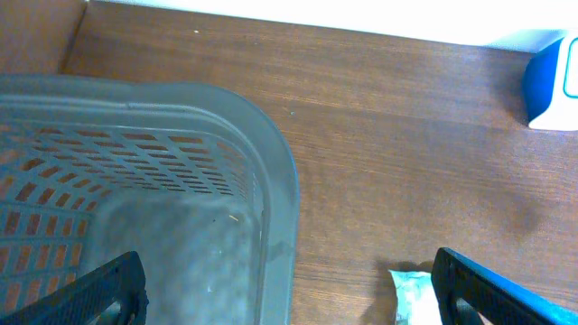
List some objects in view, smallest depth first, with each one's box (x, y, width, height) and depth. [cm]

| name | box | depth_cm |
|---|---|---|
| gray plastic basket | [0, 76, 299, 248] | 35.0 |
| white plastic packet | [389, 270, 53, 55] | 40.7 |
| blue and white box | [523, 32, 55, 99] | 42.5 |

